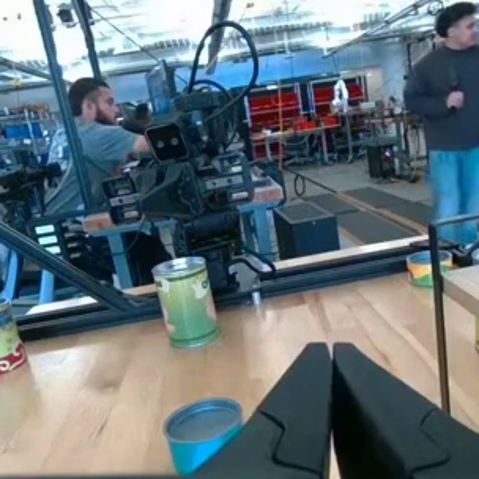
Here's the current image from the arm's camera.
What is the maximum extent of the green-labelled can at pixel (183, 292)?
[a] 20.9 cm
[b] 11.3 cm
[b] 11.3 cm

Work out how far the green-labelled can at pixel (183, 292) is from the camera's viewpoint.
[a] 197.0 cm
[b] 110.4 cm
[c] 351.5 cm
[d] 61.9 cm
[d] 61.9 cm

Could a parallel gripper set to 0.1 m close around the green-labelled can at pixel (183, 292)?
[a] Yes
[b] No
[a] Yes

